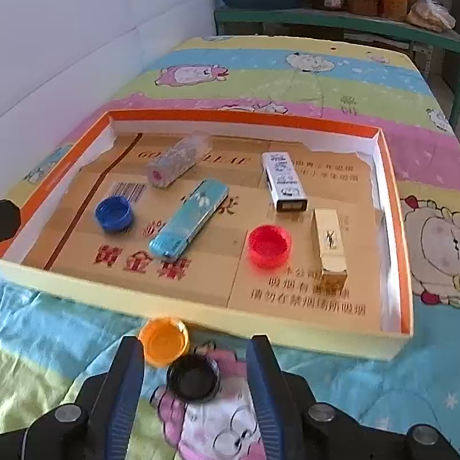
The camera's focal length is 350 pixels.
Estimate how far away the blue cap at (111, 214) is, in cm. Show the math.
Real size ≈ 3.0 cm
Endpoints: (96, 220), (131, 208)
Size in the image = √((131 - 96)² + (220 - 208)²) = 37 px
Distance = focal length × real size / size in the image = 350 × 3.0 / 37 = 28.4 cm
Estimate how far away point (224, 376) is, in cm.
19.6
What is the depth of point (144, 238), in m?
0.276
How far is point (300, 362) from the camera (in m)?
0.195
